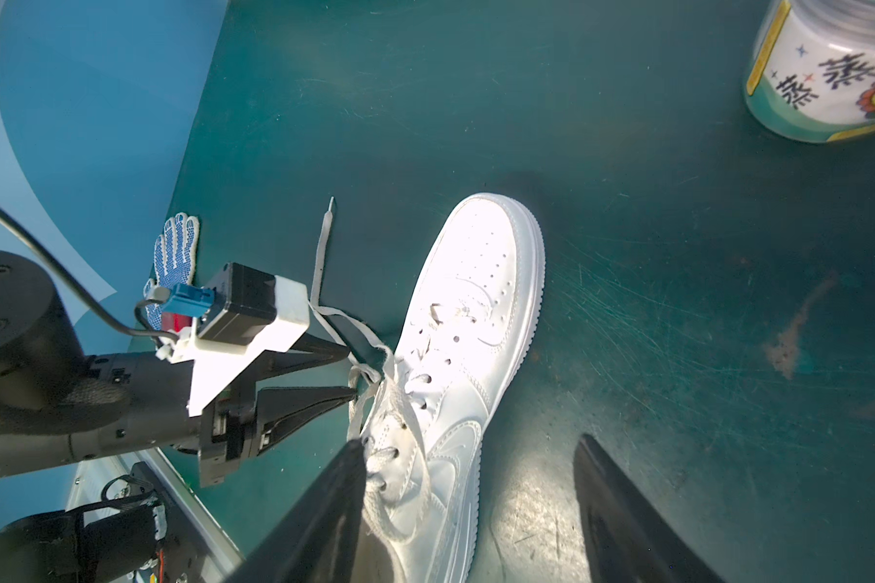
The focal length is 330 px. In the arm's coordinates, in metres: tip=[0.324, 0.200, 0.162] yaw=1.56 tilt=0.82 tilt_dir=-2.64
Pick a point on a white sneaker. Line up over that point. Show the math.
White sneaker: at (471, 322)
Going straight down, the gripper lands at: (560, 389)
Error right in the picture ≈ -0.034 m
Error up in the picture ≈ 0.041 m
Picture right, in the arm's axes = (cos(yaw), sin(yaw)) = (cos(1.56), sin(1.56)) = (0.011, 1.000)
Picture up, in the arm's axes = (-sin(yaw), cos(yaw)) = (-1.000, 0.011)
Move = error right × picture right + error up × picture up = -0.034 × (0.011, 1.000) + 0.041 × (-1.000, 0.011) = (-0.041, -0.034) m
Goal = tip + move = (0.324, 0.200) + (-0.041, -0.034) = (0.283, 0.166) m
Length of the move = √((-0.041)² + (-0.034)²) = 0.053 m
Lined up before the move (within 0.02 m)? 0.053 ≥ 0.02, so no
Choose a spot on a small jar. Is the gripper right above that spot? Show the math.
Small jar: at (837, 71)
Going straight down, the gripper lands at: (560, 389)
Error right in the picture ≈ 0.140 m
Error up in the picture ≈ 0.138 m
Picture right, in the arm's axes = (cos(yaw), sin(yaw)) = (cos(1.56), sin(1.56)) = (0.011, 1.000)
Picture up, in the arm's axes = (-sin(yaw), cos(yaw)) = (-1.000, 0.011)
Move = error right × picture right + error up × picture up = 0.140 × (0.011, 1.000) + 0.138 × (-1.000, 0.011) = (-0.136, 0.142) m
Goal = tip + move = (0.324, 0.200) + (-0.136, 0.142) = (0.188, 0.342) m
Length of the move = √((-0.136)² + 0.142²) = 0.197 m
Lined up (within 0.02 m)? 0.197 ≥ 0.02, so no
